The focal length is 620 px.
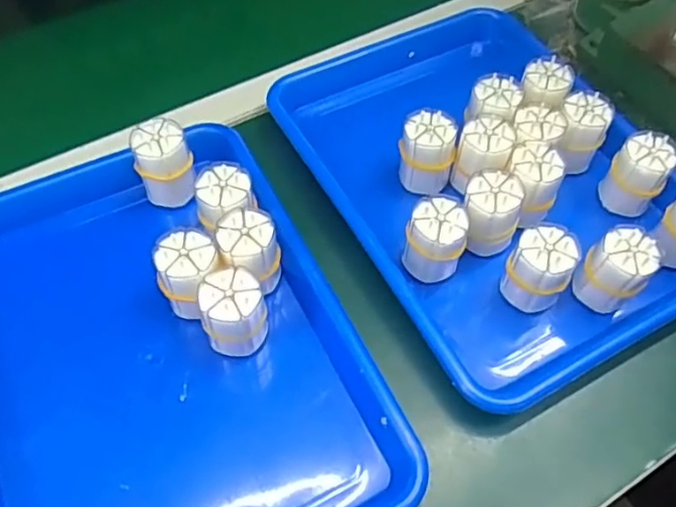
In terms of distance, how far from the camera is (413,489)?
354 mm

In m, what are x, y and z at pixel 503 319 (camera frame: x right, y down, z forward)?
(0.118, 0.047, 0.441)

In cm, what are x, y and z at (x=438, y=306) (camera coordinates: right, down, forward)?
(7.2, 3.8, 44.5)

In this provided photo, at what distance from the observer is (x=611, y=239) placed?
1.315ft

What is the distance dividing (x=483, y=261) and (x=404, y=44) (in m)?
0.230

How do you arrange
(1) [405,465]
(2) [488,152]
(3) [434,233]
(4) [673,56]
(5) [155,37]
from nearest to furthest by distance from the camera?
(1) [405,465] → (3) [434,233] → (2) [488,152] → (4) [673,56] → (5) [155,37]

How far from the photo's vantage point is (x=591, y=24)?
1.981 ft

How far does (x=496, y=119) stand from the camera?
45.8 cm

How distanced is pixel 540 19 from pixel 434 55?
132 millimetres

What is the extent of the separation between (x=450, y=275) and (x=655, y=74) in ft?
0.873

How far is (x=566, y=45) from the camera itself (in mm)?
601

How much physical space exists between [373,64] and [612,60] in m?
0.217

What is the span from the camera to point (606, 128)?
469mm

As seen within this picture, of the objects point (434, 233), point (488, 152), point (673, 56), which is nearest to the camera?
point (434, 233)

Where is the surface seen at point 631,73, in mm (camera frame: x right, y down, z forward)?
(260, -159, 547)

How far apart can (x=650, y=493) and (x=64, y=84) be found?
82.0 centimetres

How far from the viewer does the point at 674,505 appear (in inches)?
23.63

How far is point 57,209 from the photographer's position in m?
0.482

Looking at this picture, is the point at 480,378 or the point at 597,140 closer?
the point at 480,378

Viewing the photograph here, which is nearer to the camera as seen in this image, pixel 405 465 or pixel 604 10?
pixel 405 465

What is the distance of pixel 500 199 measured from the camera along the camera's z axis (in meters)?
0.418

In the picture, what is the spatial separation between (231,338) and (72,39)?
1.804 ft

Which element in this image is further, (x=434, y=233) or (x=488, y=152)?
(x=488, y=152)
